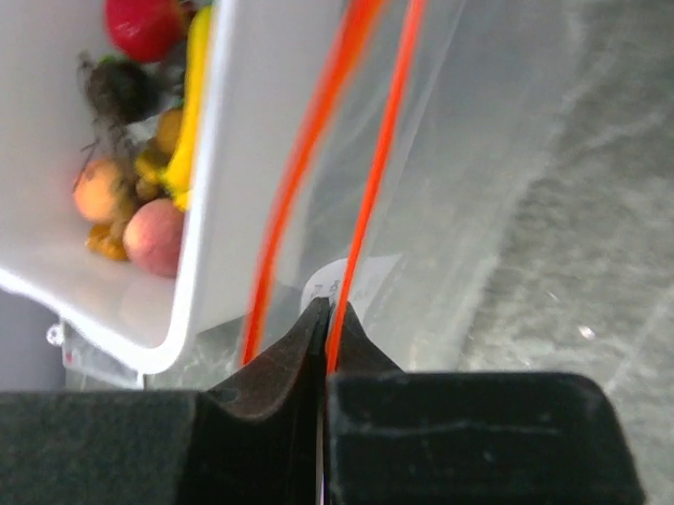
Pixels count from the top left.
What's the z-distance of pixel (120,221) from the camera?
~44.8 centimetres

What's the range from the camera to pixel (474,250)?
~33.1 centimetres

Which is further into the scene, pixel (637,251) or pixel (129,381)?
pixel (129,381)

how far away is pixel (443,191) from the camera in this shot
~34.0 centimetres

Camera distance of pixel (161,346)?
~29.5 centimetres

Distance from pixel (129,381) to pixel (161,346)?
~31.4 centimetres

